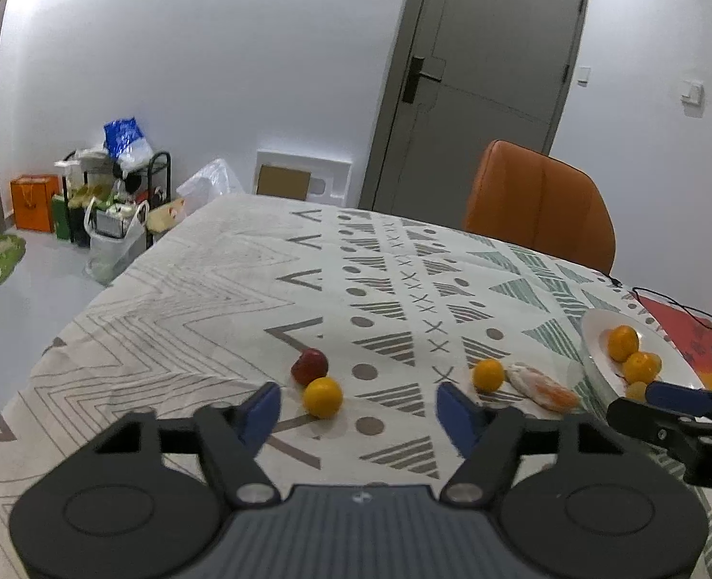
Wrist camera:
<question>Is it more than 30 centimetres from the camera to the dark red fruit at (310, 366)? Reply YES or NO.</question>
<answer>NO</answer>
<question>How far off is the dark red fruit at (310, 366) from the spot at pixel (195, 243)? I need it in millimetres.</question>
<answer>About 217 millimetres</answer>
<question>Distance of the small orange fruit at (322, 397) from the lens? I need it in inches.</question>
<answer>About 7.9 inches</answer>
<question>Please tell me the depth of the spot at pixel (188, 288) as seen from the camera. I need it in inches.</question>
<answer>About 11.1 inches</answer>
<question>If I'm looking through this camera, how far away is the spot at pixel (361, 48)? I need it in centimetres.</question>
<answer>About 132.6 centimetres</answer>
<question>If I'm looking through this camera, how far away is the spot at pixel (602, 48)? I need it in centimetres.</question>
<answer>About 105.1 centimetres</answer>
